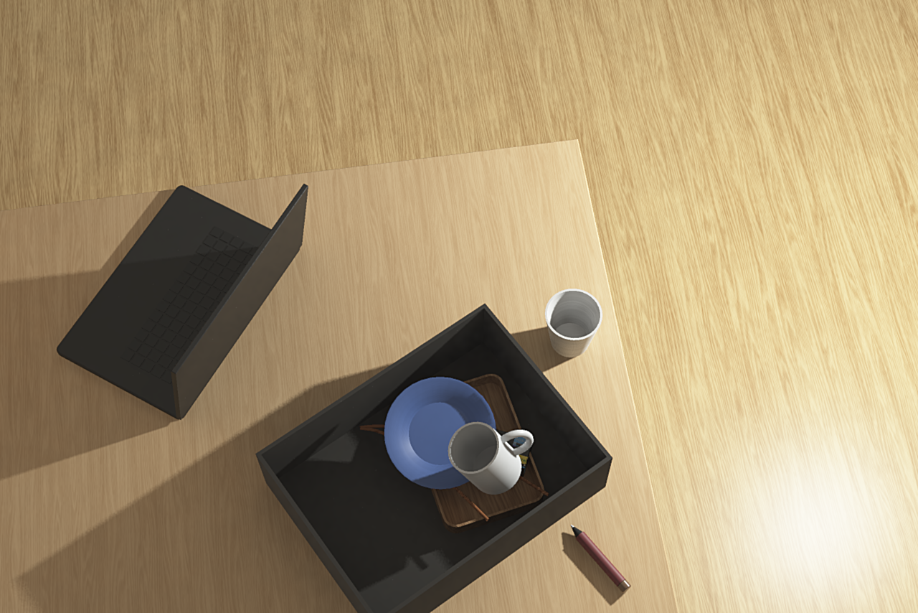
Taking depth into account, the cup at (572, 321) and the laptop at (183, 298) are 0.61 m apart.
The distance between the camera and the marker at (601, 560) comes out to 2.07 m.
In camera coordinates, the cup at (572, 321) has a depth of 2.25 m.
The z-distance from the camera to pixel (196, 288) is 2.28 m.
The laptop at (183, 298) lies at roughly 2.27 m from the camera.
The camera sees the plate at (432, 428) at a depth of 2.11 m.
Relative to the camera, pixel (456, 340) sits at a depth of 2.17 m.
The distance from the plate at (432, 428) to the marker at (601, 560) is 0.31 m.
